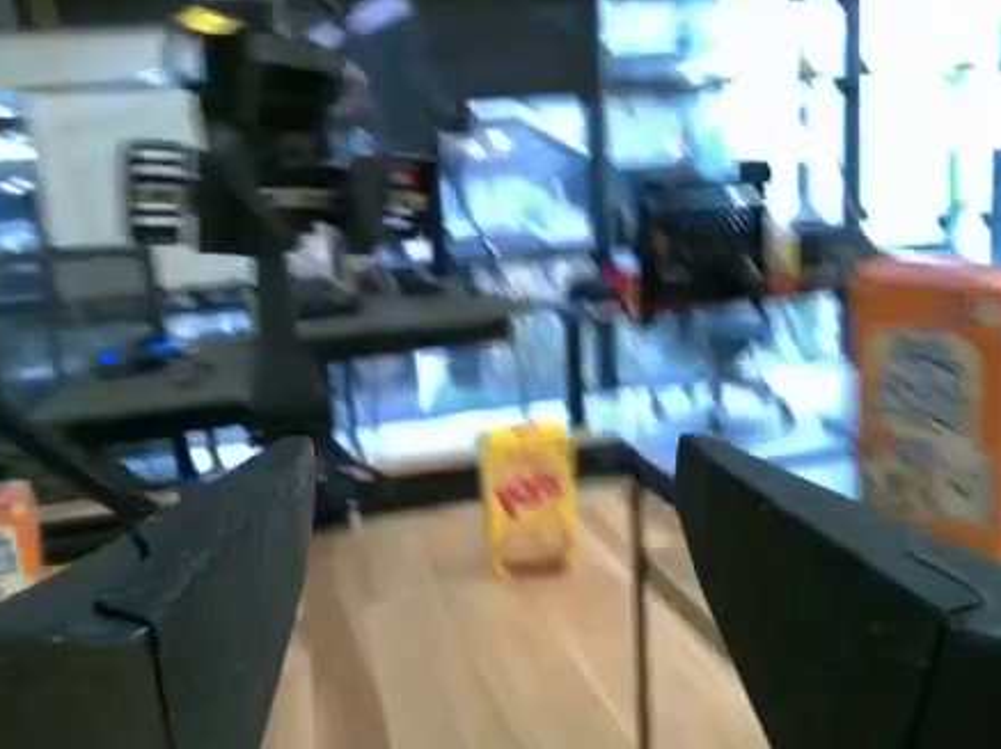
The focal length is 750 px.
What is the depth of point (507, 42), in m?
3.460
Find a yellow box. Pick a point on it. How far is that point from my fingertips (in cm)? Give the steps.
Where the fingertips would meet: pixel (505, 464), depth ≈ 10.9 cm
Yellow box: pixel (527, 500), depth ≈ 62.0 cm
Ahead = object depth - fingertip depth = 62.0 - 10.9 = 51.1 cm
Right of the fingertips ≈ 6.8 cm
Down from the fingertips ≈ 11.7 cm
Distance = sqrt(ahead^2 + right^2 + down^2) = sqrt(51.1^2 + 6.8^2 + 11.7^2) = 52.9 cm
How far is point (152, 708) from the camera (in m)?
0.060
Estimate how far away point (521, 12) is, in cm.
343.8
